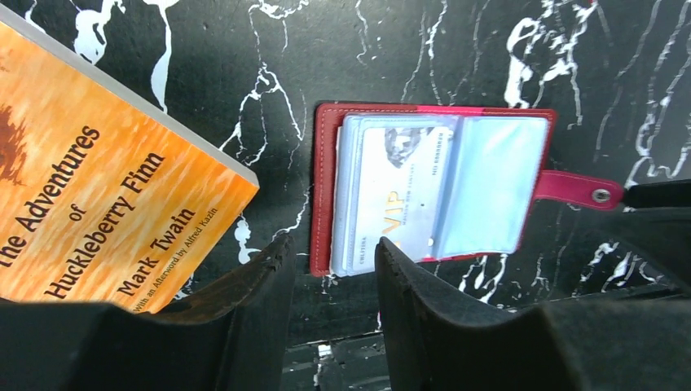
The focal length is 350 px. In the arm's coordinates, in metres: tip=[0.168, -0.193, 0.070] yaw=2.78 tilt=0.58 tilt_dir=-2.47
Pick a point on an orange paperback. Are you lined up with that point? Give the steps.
Orange paperback: at (98, 187)
Where the gripper would land: (303, 194)
Error right in the picture ~ -0.092 m
Error up in the picture ~ 0.022 m
Picture right, in the arm's axes = (cos(yaw), sin(yaw)) = (cos(2.78), sin(2.78)) = (-0.935, 0.354)
Picture up, in the arm's axes = (-sin(yaw), cos(yaw)) = (-0.354, -0.935)
Move = error right * picture right + error up * picture up = -0.092 * (-0.935, 0.354) + 0.022 * (-0.354, -0.935) = (0.078, -0.053) m
Goal = tip + move = (0.168, -0.193) + (0.078, -0.053) = (0.246, -0.246) m
Distance to move = sqrt(0.078**2 + (-0.053)**2) = 0.094 m
Lined up (within 0.02 m)? 0.094 >= 0.02, so no
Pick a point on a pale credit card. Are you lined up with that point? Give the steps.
Pale credit card: at (398, 191)
Where the gripper would land: (303, 194)
Error right in the picture ~ 0.052 m
Error up in the picture ~ 0.001 m
Picture right, in the arm's axes = (cos(yaw), sin(yaw)) = (cos(2.78), sin(2.78)) = (-0.935, 0.354)
Picture up, in the arm's axes = (-sin(yaw), cos(yaw)) = (-0.354, -0.935)
Move = error right * picture right + error up * picture up = 0.052 * (-0.935, 0.354) + 0.001 * (-0.354, -0.935) = (-0.049, 0.017) m
Goal = tip + move = (0.168, -0.193) + (-0.049, 0.017) = (0.119, -0.176) m
Distance to move = sqrt((-0.049)**2 + 0.017**2) = 0.052 m
Lined up (within 0.02 m)? 0.052 >= 0.02, so no
